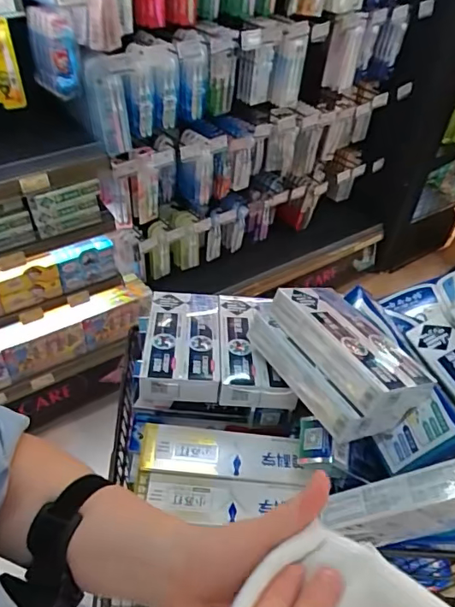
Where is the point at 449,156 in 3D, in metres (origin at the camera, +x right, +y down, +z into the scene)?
(1.042, -0.691, 2.365)

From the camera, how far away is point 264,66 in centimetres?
170.7

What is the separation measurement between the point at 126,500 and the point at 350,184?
2144 mm

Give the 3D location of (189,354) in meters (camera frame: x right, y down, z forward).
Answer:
(-0.051, 0.069, 0.663)

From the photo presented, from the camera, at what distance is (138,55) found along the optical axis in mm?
1326

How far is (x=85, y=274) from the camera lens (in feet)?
5.12

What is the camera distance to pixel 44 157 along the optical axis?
1311mm

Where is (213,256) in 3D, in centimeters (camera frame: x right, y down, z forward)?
(-5.9, -19.4, 203.8)

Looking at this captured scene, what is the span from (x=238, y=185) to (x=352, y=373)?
152.9cm

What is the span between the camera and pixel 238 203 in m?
1.91

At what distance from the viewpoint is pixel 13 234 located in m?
1.32

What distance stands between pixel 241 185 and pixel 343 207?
2.220ft

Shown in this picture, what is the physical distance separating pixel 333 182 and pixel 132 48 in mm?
1172

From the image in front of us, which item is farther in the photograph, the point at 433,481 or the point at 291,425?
the point at 291,425

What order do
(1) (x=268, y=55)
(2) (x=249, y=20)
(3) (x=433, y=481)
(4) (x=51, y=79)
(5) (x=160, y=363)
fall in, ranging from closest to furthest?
1. (3) (x=433, y=481)
2. (5) (x=160, y=363)
3. (4) (x=51, y=79)
4. (2) (x=249, y=20)
5. (1) (x=268, y=55)

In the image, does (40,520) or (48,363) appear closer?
(40,520)

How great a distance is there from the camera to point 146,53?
132.9cm

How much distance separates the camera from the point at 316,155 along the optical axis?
2154 mm

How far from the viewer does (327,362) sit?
557 mm

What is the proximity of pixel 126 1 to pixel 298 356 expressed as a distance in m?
1.10

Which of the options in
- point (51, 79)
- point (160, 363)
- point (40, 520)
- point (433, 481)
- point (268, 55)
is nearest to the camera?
point (40, 520)

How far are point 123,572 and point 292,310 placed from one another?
1.194 ft

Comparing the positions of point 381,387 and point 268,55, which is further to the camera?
point 268,55
